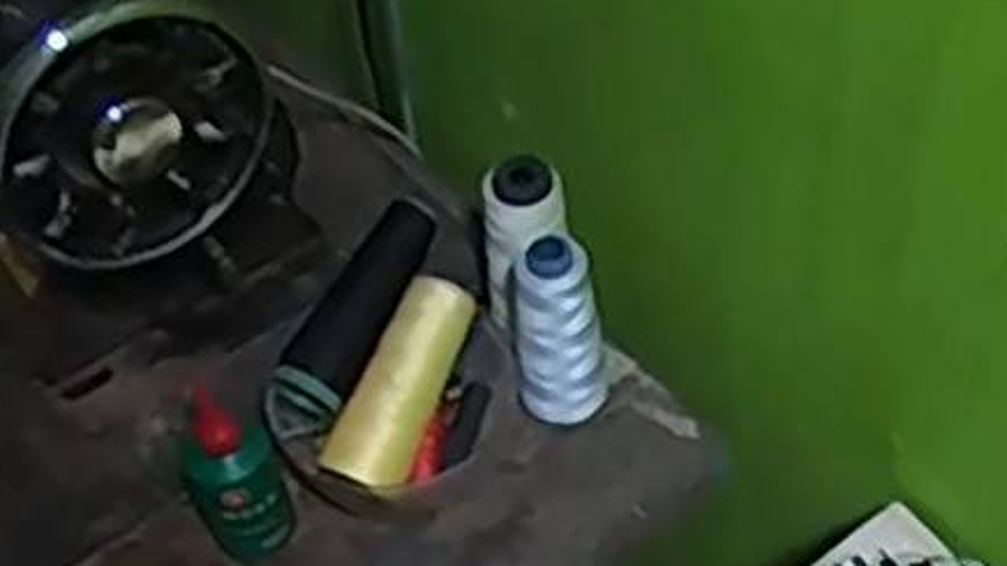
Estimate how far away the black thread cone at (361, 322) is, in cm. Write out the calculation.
Edges: (415, 202), (278, 442)
Physical span ≈ 13.7 cm
Span in pixels = sqrt((415 - 278)^2 + (442 - 202)^2) = 276 px
Focal length ≈ 1510 px
Distance from the camera = focal length * physical span / span in pixels = 1510 * 13.7 / 276 = 75.0 cm
